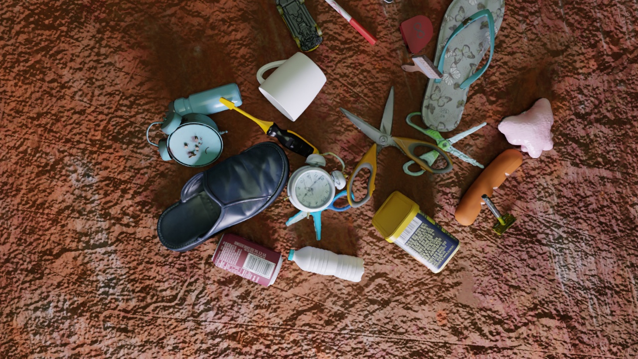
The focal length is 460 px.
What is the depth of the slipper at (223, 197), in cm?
76.8
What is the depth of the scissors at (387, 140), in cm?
80.4
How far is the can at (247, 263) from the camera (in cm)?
80.6
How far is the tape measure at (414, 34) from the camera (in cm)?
79.3
